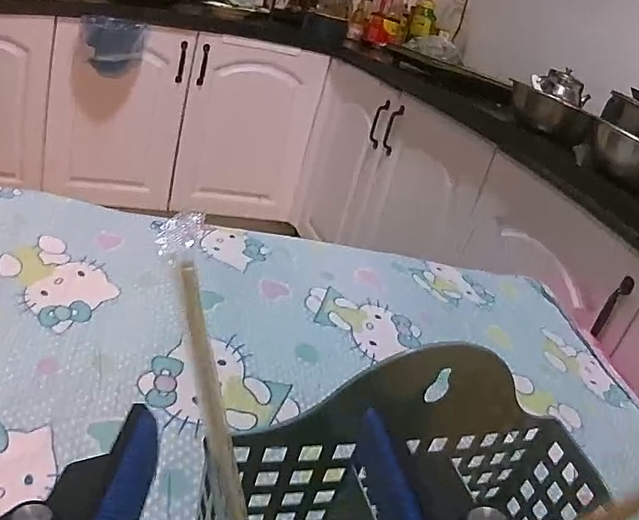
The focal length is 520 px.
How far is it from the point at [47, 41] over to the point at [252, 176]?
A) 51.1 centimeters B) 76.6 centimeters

B) 76.6 centimeters

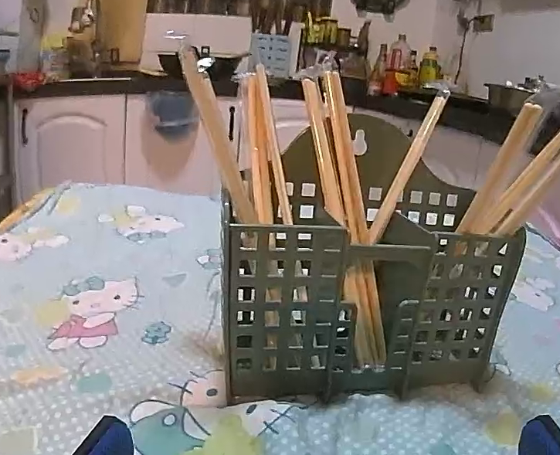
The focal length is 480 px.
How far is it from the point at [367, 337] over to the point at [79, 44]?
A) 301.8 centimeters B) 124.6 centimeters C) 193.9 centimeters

C) 193.9 centimeters

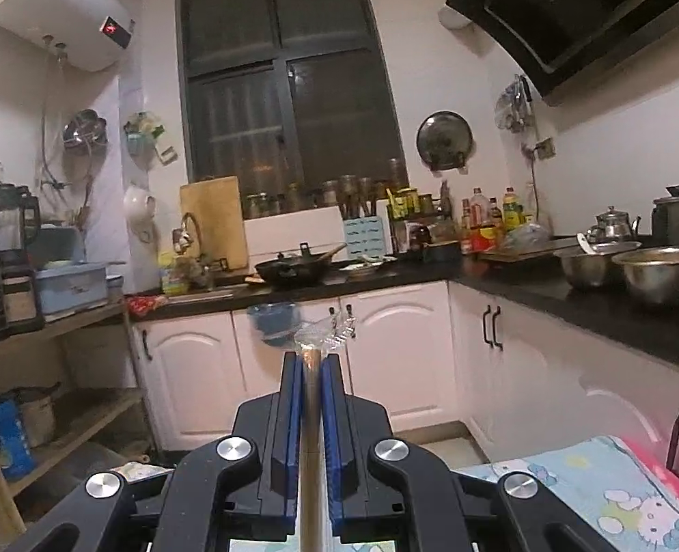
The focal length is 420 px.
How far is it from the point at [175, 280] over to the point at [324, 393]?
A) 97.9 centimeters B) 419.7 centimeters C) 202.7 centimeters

C) 202.7 centimeters

